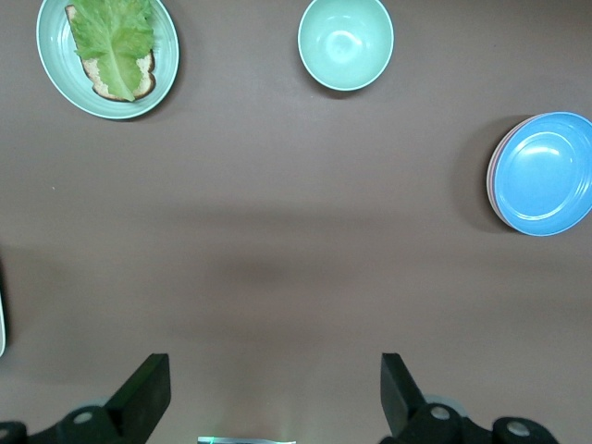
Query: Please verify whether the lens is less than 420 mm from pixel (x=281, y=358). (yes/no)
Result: no
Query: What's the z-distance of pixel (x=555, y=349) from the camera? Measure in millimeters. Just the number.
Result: 680
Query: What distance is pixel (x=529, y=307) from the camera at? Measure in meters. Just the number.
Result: 0.658
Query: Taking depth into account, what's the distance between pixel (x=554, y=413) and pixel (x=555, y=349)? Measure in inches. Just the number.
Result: 5.7
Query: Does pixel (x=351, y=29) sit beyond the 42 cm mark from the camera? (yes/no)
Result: yes
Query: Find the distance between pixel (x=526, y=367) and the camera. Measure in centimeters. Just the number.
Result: 68.7
